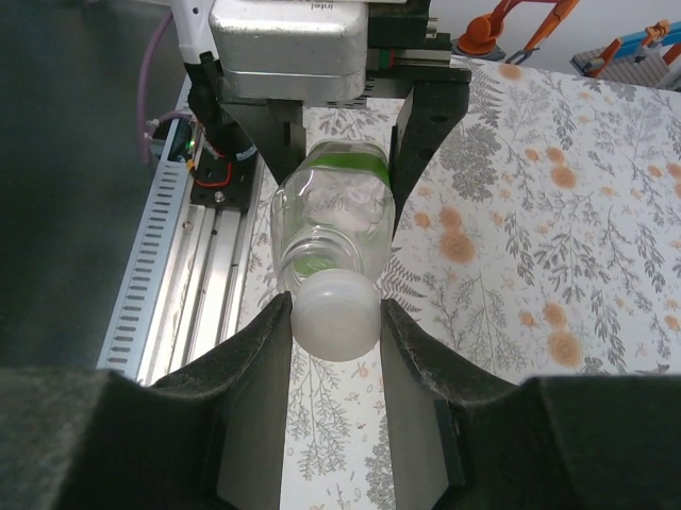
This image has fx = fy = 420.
**Question:** Would a gripper entering from the right border of the photo reach the floral cloth located at (535,260) sooner than one entering from the left border?
[A] no
[B] yes
**Answer:** [B] yes

**Question:** To get rid of the part of the floral cloth located at (535,260) with a single half-width crop, which side should I cut away, right or left?
[A] left
[B] right
**Answer:** [B] right

